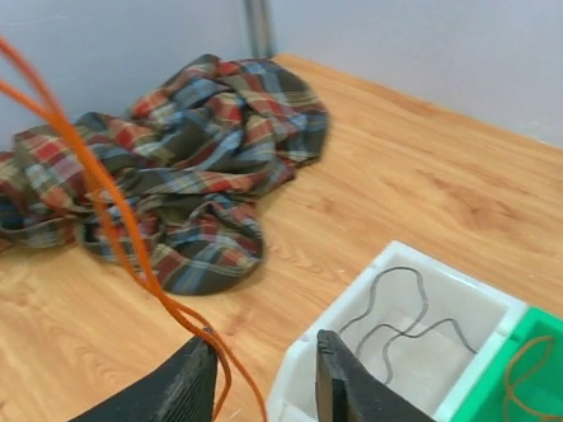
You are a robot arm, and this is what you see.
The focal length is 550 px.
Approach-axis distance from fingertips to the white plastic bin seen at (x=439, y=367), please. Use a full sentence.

In the pointing direction, the distance still to close between the jaws and the white plastic bin is 15.7 cm.

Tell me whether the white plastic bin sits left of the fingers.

No

